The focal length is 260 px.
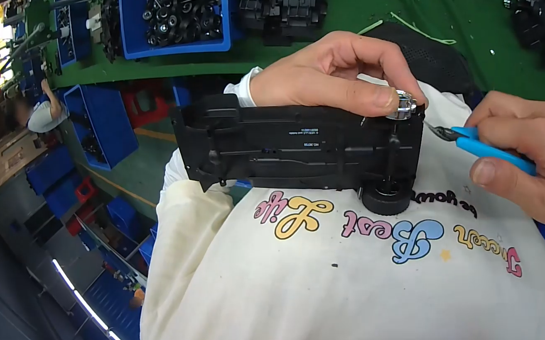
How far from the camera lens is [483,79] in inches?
15.88

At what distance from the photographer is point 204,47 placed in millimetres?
571

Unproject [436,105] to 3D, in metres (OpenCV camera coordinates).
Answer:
(0.213, -0.080, 0.278)

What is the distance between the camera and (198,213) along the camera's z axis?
0.922 ft

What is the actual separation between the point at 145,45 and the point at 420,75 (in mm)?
877

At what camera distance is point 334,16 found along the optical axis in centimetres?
49.2

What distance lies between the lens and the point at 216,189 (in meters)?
0.325

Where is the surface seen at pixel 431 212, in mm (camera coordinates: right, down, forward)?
(120, 37, 169)

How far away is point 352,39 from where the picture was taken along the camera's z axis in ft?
0.538

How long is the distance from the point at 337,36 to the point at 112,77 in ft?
4.131

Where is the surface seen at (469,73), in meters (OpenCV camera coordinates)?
(0.282, -0.134, 0.271)

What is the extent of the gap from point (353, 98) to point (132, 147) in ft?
6.423

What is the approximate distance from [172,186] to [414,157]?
10.38 inches

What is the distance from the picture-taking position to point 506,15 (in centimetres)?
29.6

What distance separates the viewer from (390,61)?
15.1cm

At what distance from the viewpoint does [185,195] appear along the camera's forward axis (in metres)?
0.284
